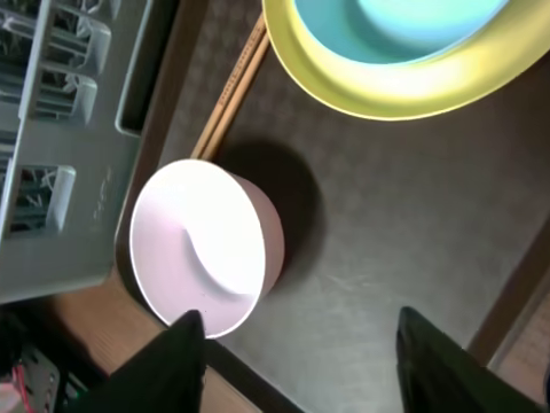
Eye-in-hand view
The gap between the jaw tips and the yellow-green plate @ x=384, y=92 is about 177 millimetres.
The gap between the jaw tips and the blue bowl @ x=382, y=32 is about 198 millimetres.
